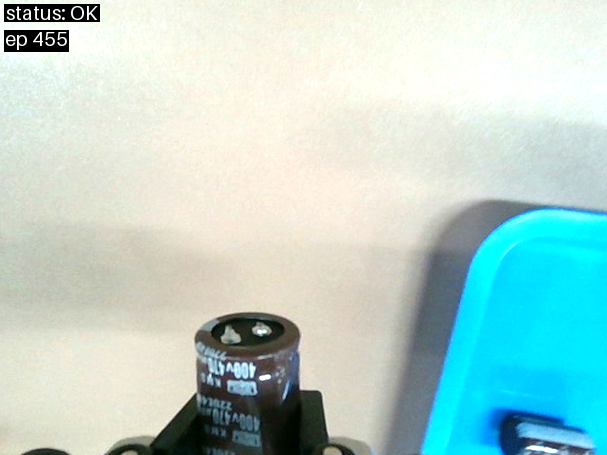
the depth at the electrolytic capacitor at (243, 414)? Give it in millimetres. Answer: Close to 121 mm.
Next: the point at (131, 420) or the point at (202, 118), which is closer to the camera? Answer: It looks like the point at (202, 118) is nearer.
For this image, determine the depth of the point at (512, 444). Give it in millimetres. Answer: Around 290 mm.
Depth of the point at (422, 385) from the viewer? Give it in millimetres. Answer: 298 mm.
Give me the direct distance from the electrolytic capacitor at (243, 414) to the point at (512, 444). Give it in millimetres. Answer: Somewhere around 239 mm.
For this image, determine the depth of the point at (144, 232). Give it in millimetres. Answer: Roughly 260 mm.
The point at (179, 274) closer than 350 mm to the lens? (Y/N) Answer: Y
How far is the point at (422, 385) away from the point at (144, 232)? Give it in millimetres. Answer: Around 195 mm, point to point.
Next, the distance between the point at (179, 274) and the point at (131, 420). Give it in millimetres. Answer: My estimate is 106 mm.
